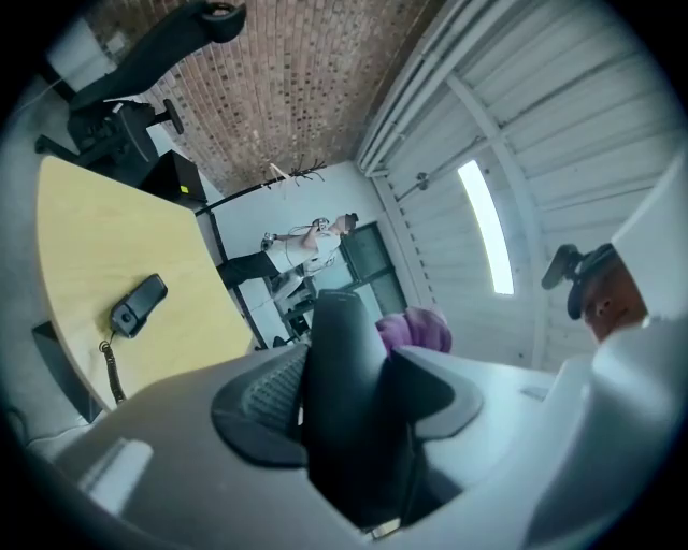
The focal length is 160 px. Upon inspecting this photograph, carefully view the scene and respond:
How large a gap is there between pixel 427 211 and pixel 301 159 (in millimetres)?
1874

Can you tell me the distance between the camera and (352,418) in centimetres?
6.8

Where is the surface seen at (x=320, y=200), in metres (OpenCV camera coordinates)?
(-0.398, -1.076, 2.431)

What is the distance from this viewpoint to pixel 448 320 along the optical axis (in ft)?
7.96

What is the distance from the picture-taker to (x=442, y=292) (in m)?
2.39

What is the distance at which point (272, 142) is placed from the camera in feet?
4.77

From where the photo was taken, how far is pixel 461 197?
150.8 cm

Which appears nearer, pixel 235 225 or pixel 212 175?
pixel 212 175

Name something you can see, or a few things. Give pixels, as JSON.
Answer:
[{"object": "curly cord", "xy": [111, 365]}, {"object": "black telephone handset", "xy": [342, 371]}]

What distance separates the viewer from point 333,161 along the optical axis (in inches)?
93.64

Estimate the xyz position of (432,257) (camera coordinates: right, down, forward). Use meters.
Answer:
(1.340, -0.170, 2.326)

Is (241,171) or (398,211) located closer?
(241,171)

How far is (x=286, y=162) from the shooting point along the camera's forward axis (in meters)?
1.93

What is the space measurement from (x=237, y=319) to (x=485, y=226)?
178.8cm

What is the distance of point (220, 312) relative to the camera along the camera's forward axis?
19.79 inches

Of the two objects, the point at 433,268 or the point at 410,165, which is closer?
the point at 410,165

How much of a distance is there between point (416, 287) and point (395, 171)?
6.398ft

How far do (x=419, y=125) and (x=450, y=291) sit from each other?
2.33 m
